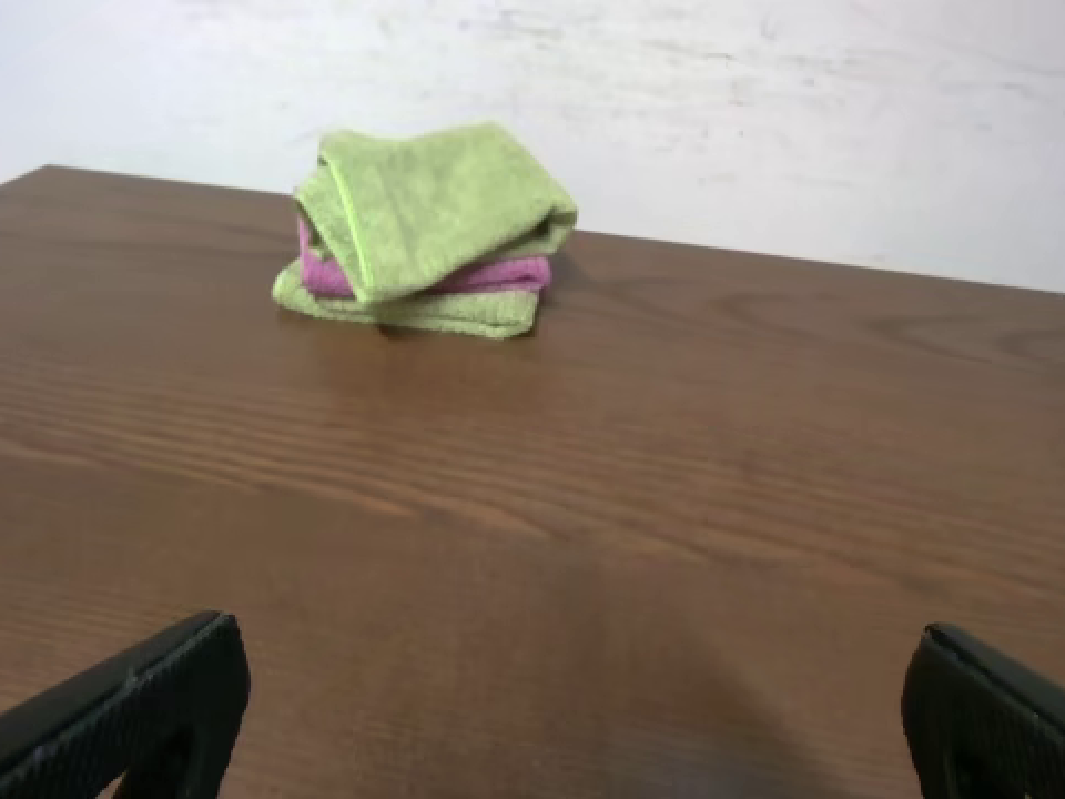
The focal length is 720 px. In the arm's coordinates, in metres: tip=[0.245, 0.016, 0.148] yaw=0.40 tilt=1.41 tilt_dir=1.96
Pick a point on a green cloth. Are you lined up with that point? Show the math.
Green cloth: at (440, 200)
Where the gripper would land, going straight down: below the image
Offset right in the image ≈ -0.075 m
Offset up in the image ≈ 0.380 m
Image right, in the arm's axes = (cos(yaw), sin(yaw)) = (cos(0.40), sin(0.40)) = (0.921, 0.389)
Image up, in the arm's axes = (-sin(yaw), cos(yaw)) = (-0.389, 0.921)
Move = offset right * image right + offset up * image up = -0.075 * (0.921, 0.389) + 0.380 * (-0.389, 0.921) = (-0.217, 0.321) m
Goal = tip + move = (0.245, 0.016) + (-0.217, 0.321) = (0.028, 0.337) m
Distance to move = sqrt((-0.217)^2 + 0.321^2) = 0.387 m
Lined up (within 0.02 m)? 0.387 >= 0.02, so no
